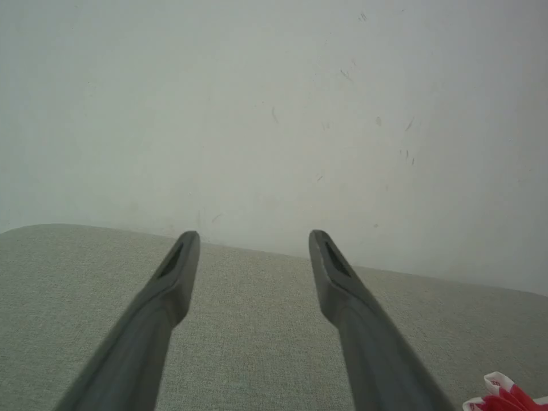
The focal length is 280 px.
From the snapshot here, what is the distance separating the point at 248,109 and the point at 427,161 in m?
0.378

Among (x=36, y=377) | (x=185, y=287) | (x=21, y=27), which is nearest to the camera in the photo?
(x=185, y=287)

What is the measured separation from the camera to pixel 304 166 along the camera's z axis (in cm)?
57.0

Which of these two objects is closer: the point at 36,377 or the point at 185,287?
the point at 185,287

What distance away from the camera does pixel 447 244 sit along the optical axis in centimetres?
65.8

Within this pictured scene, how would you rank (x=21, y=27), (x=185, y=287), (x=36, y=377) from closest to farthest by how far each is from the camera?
(x=185, y=287), (x=36, y=377), (x=21, y=27)

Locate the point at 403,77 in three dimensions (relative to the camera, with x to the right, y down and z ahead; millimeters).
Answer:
(237, -235, 512)

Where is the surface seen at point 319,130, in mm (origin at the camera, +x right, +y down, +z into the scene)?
(87, -145, 543)

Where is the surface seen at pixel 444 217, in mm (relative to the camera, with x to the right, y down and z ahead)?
(377, 26, 630)

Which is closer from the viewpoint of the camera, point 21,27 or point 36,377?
point 36,377

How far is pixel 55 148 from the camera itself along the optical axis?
0.533m

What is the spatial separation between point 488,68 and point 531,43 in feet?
0.291

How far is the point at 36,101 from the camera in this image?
497 mm

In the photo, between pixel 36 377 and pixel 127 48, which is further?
pixel 127 48

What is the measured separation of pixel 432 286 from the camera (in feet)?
1.561

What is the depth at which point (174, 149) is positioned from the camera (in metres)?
0.546

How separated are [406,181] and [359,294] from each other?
58.0cm

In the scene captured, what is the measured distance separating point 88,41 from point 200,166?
294mm

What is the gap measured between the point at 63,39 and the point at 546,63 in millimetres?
889

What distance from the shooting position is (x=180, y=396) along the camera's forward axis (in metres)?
0.222

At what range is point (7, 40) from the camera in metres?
0.453

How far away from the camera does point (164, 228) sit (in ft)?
2.002

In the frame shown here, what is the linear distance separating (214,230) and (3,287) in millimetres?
368
